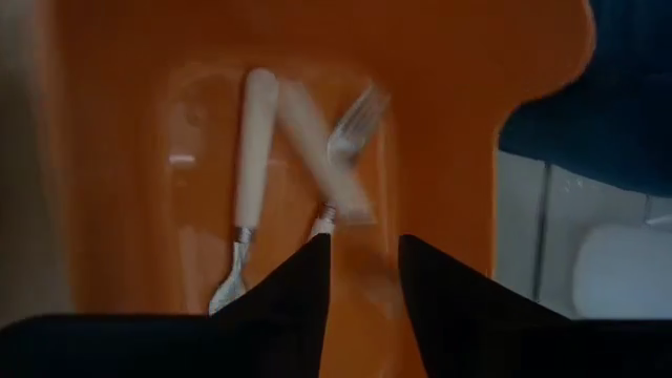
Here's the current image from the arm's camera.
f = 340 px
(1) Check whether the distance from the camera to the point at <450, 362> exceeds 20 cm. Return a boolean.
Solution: false
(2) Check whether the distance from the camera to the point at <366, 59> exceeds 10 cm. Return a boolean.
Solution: true
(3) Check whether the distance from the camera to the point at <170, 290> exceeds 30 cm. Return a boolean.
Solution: false
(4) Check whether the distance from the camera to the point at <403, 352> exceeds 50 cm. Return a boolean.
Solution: false
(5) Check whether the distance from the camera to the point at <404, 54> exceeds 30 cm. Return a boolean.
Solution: false
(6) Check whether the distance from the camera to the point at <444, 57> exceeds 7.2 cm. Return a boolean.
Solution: true
